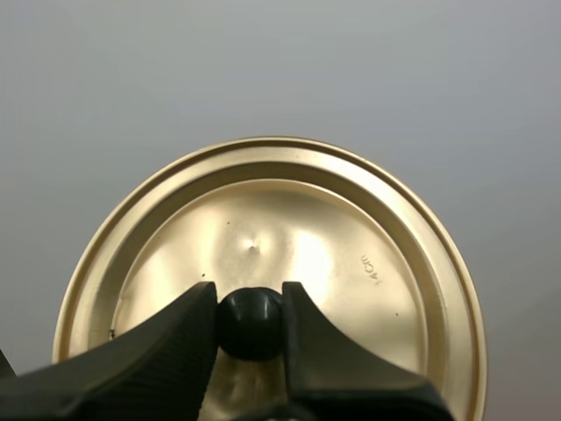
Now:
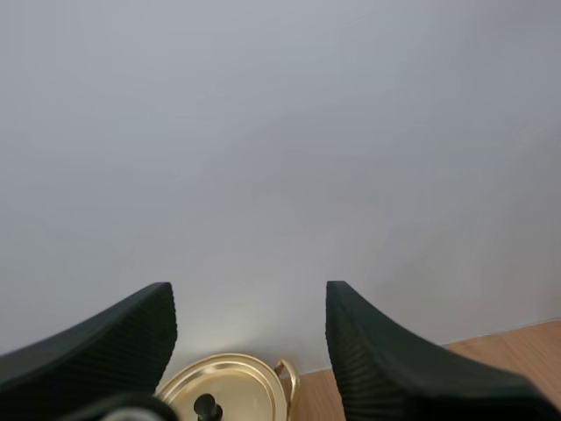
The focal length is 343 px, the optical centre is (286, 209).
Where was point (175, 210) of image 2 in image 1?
hidden
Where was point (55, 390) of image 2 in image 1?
on the gripper
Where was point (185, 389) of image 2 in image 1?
out of view
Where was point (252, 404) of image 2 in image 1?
out of view
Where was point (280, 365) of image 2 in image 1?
out of view
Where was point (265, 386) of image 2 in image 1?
out of view
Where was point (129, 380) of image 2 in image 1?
on the gripper
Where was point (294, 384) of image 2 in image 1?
out of view
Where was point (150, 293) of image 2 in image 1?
on the gripper
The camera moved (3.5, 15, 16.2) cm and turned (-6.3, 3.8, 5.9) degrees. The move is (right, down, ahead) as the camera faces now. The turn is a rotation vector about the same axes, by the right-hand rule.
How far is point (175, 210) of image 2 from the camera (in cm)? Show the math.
In image 1: hidden, so can't triangulate
Estimated depth ≈ 35.2 cm
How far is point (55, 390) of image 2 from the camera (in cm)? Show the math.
In image 1: it moves with the camera, so can't triangulate
Estimated depth ≈ 6.4 cm
